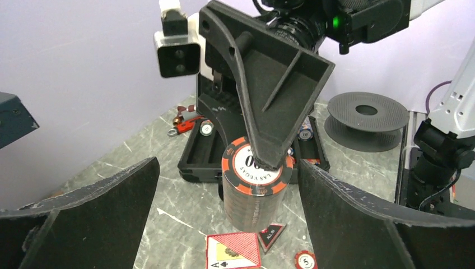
Tell me the gap between the fingertips and the red chip at (301,258). A rough figure will do. roughly 14 in
